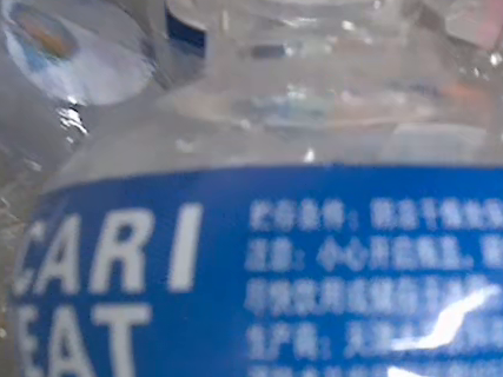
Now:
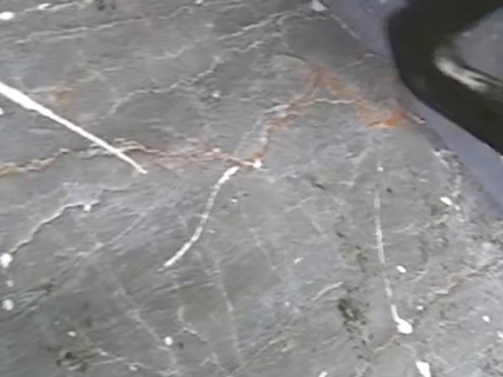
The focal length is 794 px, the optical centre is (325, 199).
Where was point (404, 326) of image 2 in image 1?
out of view
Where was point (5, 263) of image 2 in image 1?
out of view
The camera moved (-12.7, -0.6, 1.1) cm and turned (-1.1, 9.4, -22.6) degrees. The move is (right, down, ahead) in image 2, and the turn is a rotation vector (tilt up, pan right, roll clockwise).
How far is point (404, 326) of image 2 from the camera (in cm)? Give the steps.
Same point in image 1: out of view, so can't triangulate
Depth ≈ 21.8 cm
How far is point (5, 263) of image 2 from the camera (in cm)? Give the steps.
Same point in image 1: out of view, so can't triangulate
Depth ≈ 18.2 cm
